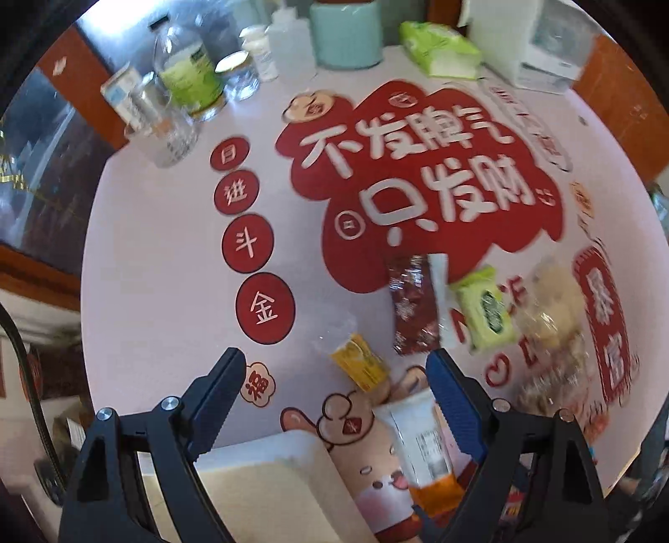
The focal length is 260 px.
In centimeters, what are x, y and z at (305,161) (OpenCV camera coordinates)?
(-3.0, -13.1, 25.4)

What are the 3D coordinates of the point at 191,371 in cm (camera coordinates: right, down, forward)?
(-13.5, 8.4, 20.9)

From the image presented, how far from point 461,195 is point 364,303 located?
151mm

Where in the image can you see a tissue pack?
(439,50)

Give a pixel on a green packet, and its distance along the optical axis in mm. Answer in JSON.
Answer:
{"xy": [487, 311], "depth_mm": 184}

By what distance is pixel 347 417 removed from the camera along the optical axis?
0.189 meters

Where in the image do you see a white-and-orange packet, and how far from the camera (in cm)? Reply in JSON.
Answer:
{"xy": [422, 450], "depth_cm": 15.9}

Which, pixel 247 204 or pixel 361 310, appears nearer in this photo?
pixel 361 310

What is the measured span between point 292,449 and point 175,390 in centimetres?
15.0

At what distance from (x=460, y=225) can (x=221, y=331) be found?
0.804 feet

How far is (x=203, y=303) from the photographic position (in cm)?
22.4

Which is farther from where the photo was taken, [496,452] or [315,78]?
[315,78]

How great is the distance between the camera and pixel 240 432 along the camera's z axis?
0.191 m

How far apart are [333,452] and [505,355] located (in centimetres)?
17.3

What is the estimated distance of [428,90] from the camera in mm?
277

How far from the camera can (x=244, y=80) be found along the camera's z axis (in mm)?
283

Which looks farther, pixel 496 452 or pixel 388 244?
pixel 388 244

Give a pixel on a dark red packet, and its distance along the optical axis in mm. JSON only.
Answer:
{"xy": [412, 309], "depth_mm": 191}

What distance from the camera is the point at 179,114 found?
9.88 inches

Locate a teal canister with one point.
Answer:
[346,35]

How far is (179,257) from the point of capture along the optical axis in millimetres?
240

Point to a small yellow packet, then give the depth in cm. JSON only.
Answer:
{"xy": [361, 366], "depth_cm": 18.0}

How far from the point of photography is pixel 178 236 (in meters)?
0.247
